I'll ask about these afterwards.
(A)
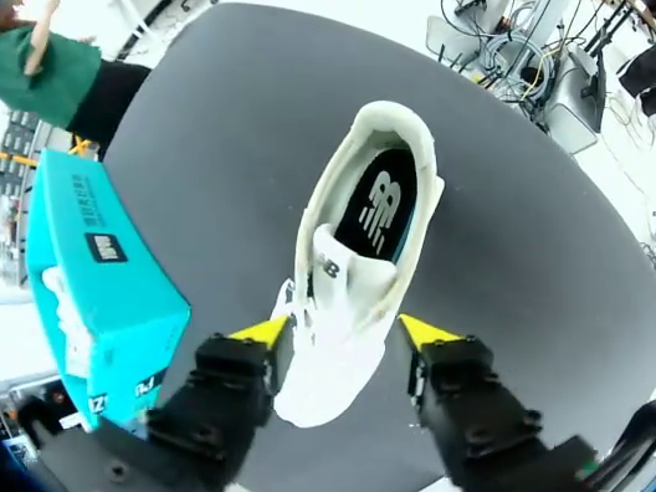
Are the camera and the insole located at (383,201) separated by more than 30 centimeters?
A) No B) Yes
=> A)
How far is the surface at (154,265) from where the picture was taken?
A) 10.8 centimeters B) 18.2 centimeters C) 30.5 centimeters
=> C)
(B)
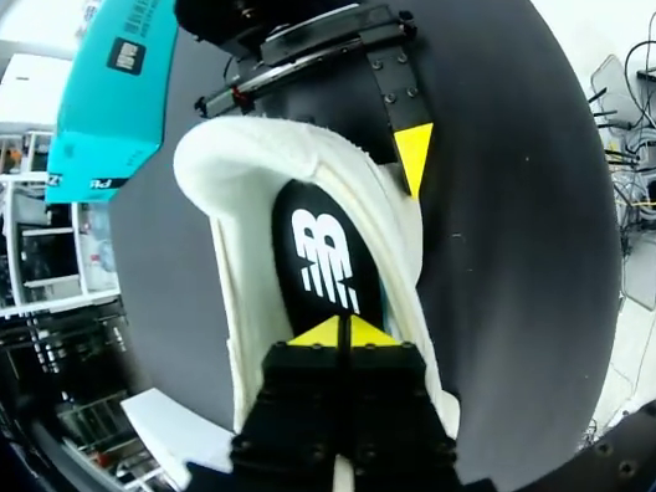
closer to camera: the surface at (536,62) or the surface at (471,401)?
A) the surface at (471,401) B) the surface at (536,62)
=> B)
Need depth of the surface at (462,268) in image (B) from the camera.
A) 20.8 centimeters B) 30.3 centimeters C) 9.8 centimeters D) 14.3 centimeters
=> D)
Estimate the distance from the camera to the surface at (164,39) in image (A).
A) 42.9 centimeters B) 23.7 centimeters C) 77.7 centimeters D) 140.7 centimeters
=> D)
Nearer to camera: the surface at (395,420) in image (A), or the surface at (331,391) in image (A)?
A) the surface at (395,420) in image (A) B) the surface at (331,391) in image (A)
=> B)
